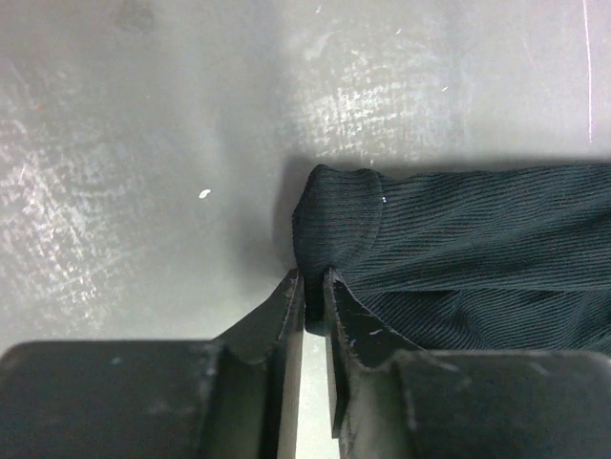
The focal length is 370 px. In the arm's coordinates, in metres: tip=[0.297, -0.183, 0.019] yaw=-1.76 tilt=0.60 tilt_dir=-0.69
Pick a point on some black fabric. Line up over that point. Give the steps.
Black fabric: at (470, 260)
Spot straight below the gripper: (312, 278)
Error right in the picture ~ 0.073 m
Error up in the picture ~ -0.001 m
Picture right, in the arm's axes = (cos(yaw), sin(yaw)) = (cos(-1.76), sin(-1.76)) = (-0.188, -0.982)
Picture up, in the arm's axes = (-sin(yaw), cos(yaw)) = (0.982, -0.188)
Move = error right * picture right + error up * picture up = 0.073 * (-0.188, -0.982) + (-0.001) * (0.982, -0.188) = (-0.015, -0.071) m
Target = tip + move = (0.297, -0.183) + (-0.015, -0.071) = (0.282, -0.254) m
Distance to move = sqrt((-0.015)**2 + (-0.071)**2) = 0.073 m
Lined up already (within 0.02 m)? 0.073 >= 0.02, so no
